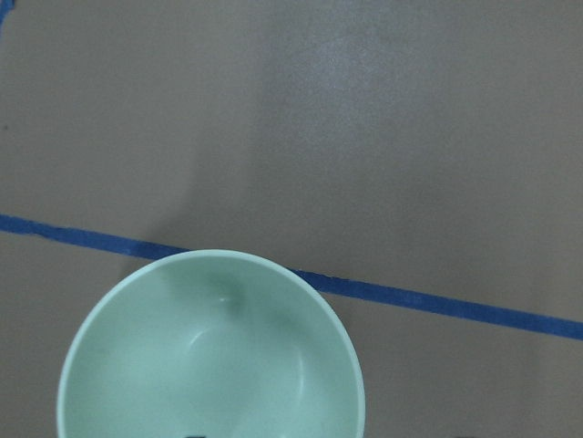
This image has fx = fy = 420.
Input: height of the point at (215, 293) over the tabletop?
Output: It's 2.0 cm up.
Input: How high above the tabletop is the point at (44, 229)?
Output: Its height is 0.0 cm.
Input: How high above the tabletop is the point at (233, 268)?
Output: It's 4.2 cm up.
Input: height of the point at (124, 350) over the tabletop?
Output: Its height is 3.1 cm.
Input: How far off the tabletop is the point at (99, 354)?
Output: Its height is 4.1 cm.
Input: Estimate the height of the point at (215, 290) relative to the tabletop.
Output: Its height is 2.3 cm.
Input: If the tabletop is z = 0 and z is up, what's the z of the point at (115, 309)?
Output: It's 4.6 cm up.
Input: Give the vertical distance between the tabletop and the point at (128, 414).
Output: It's 2.3 cm up.
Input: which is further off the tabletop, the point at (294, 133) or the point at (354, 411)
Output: The point at (354, 411) is higher.
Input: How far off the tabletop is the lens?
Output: It's 24.5 cm up.
